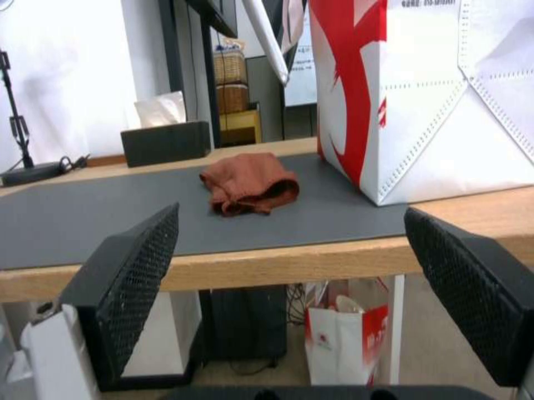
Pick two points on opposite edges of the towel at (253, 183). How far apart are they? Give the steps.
Physical span ≈ 10.6 cm
Endpoints: (209, 198), (290, 171)
Span in pixels = √((290 − 209)² + (198 − 171)²) = 85 px
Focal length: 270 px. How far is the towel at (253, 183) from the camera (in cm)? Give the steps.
Distance from the camera = focal length × physical span / span in pixels = 270 × 10.6 / 85 = 33.7 cm
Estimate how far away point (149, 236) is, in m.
0.095
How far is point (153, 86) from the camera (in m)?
0.974
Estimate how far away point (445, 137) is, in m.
0.291
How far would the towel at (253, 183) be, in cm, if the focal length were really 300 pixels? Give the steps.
Distance from the camera = focal length × physical span / span in pixels = 300 × 10.6 / 85 = 37.4 cm
